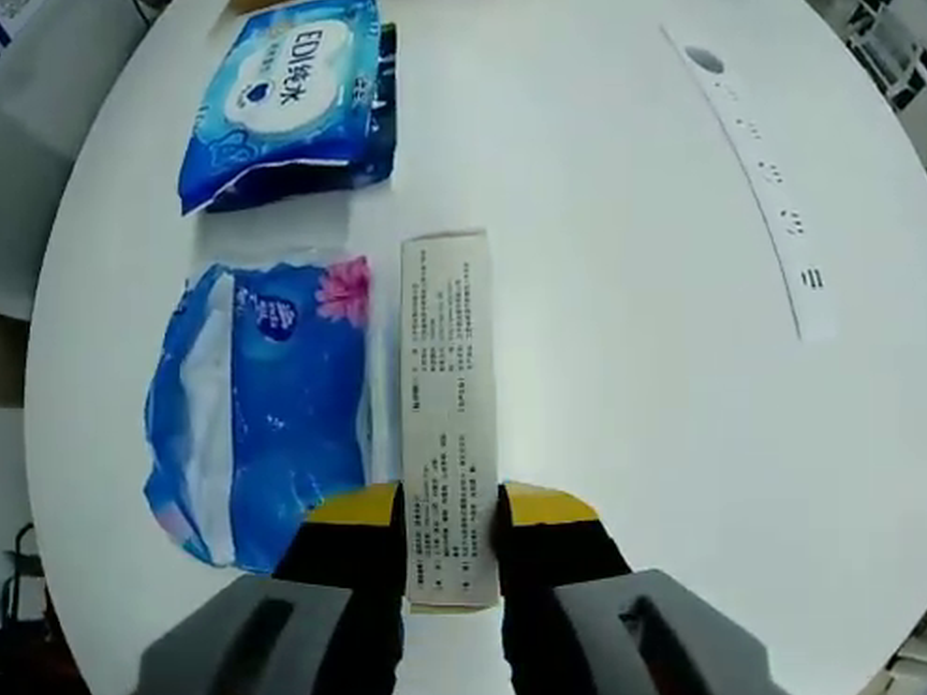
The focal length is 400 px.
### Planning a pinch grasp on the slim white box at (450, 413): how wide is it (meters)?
0.027 meters

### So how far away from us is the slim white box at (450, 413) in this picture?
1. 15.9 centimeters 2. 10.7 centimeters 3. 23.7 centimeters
2.

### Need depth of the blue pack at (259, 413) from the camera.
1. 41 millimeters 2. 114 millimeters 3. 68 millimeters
2.

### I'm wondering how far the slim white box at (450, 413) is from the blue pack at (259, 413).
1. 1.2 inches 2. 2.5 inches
2.

